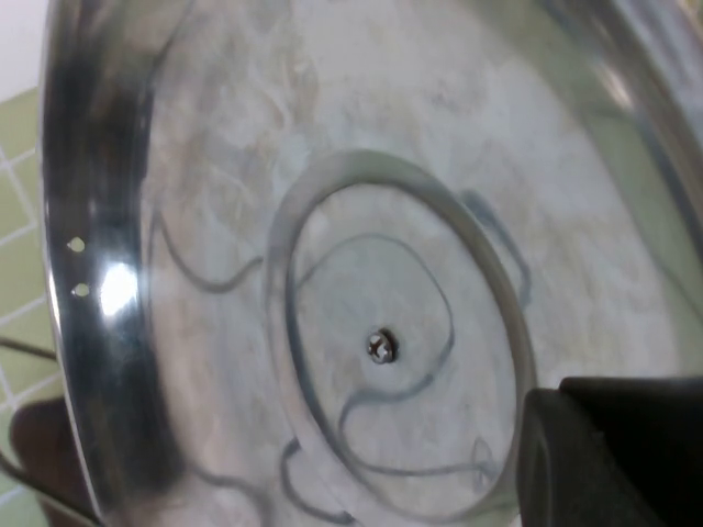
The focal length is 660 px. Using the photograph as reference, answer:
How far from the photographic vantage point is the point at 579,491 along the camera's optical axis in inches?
3.08

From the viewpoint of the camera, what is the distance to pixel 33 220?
1.163ft

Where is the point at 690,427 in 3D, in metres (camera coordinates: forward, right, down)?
(0.096, 0.049, 0.021)

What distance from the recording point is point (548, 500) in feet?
0.25

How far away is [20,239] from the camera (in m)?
0.35

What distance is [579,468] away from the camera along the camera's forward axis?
8.4 centimetres

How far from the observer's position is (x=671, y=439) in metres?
0.10

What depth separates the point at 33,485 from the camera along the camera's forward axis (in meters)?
0.31

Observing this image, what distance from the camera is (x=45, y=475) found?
1.016 feet

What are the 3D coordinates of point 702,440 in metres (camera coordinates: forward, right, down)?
(0.091, 0.048, 0.022)

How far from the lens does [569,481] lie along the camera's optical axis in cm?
8.1

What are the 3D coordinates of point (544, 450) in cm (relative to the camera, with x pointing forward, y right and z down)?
(8.8, 2.6, 2.3)
